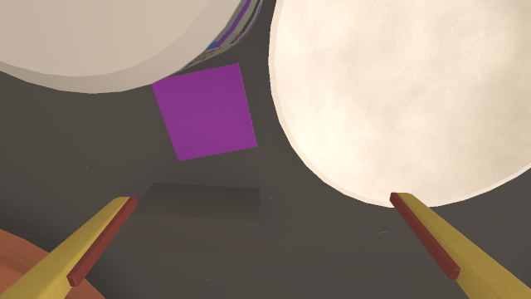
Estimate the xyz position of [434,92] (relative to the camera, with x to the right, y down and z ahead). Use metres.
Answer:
(0.102, -0.034, 0.159)

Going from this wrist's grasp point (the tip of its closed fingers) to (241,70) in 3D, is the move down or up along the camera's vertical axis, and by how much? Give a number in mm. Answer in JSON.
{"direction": "up", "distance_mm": 67}

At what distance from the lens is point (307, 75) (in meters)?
0.145

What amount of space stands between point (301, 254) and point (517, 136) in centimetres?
16.1

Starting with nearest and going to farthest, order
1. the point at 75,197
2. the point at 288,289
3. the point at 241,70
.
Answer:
1. the point at 241,70
2. the point at 75,197
3. the point at 288,289

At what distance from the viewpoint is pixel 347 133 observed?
162 mm

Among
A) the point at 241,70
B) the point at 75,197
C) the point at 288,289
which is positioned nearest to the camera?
the point at 241,70

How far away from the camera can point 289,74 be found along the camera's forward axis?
134 millimetres

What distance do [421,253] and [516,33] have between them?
16.6 cm

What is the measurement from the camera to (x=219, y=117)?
162 mm

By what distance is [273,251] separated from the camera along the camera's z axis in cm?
21.2

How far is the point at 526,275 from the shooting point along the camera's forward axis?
0.227m

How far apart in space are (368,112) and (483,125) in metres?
0.068

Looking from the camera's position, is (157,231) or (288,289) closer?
(157,231)

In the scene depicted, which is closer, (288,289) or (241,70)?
(241,70)

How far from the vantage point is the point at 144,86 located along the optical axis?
159mm

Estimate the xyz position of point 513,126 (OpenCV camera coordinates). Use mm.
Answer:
(143, -13, 152)

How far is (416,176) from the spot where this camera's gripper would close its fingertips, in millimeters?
108

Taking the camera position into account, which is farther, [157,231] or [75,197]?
[75,197]

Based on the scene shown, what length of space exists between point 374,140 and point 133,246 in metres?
0.196

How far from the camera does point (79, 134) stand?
17.1 centimetres

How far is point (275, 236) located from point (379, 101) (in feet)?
0.407

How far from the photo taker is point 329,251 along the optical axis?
0.213 m

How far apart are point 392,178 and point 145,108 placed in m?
0.159

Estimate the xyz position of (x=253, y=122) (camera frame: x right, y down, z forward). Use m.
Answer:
(-0.008, -0.017, 0.169)

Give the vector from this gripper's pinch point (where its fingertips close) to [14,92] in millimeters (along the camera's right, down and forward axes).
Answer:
(-151, -55, 49)

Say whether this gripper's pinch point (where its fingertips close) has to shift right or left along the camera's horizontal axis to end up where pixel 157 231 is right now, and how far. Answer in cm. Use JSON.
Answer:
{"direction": "left", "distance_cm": 6.4}
